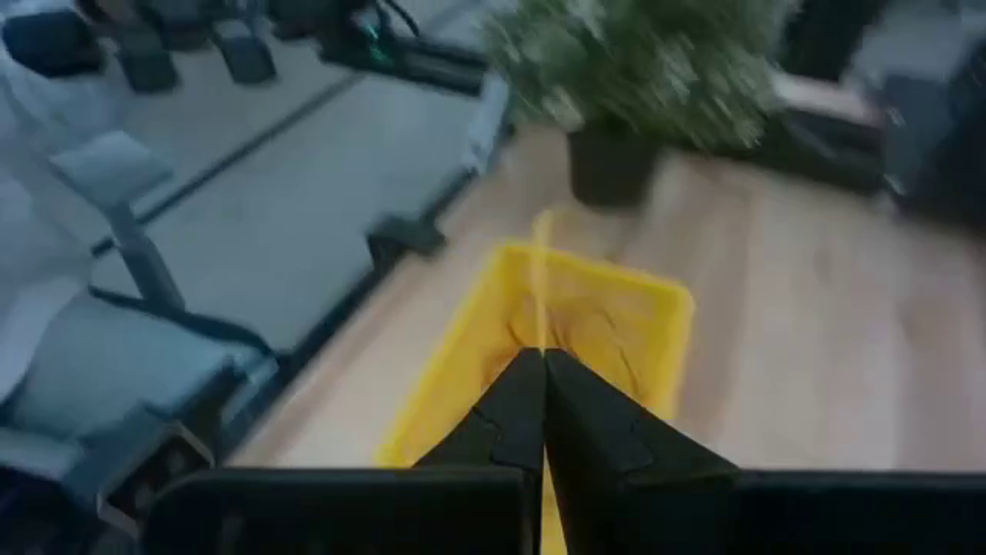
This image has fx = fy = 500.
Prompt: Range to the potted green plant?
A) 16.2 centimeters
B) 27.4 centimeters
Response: B) 27.4 centimeters

